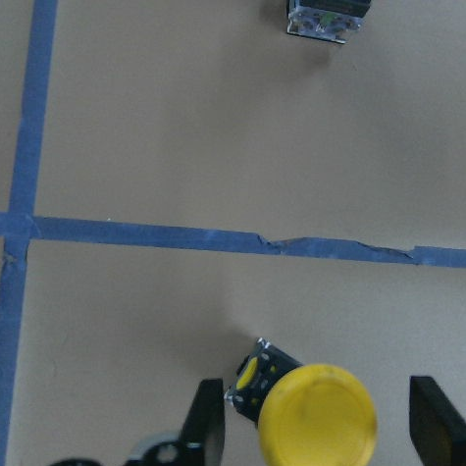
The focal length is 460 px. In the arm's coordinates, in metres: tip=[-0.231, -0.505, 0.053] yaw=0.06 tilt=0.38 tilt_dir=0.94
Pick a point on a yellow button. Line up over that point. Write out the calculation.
Yellow button: at (317, 424)
Going straight down, the gripper lands at: (315, 399)
Offset right in the picture: about -0.005 m
Offset up in the picture: about -0.004 m
Picture right, in the arm's axes = (cos(yaw), sin(yaw)) = (cos(0.06), sin(0.06)) = (0.998, 0.060)
Picture up, in the arm's axes = (-sin(yaw), cos(yaw)) = (-0.060, 0.998)
Move = offset right * picture right + offset up * picture up = -0.005 * (0.998, 0.060) + (-0.004) * (-0.060, 0.998) = (-0.005, -0.004) m
Target = tip + move = (-0.231, -0.505) + (-0.005, -0.004) = (-0.236, -0.509) m
Distance to move = sqrt((-0.005)^2 + (-0.004)^2) = 0.006 m
Lined up to begin with (within 0.02 m)? 0.006 < 0.02, so yes
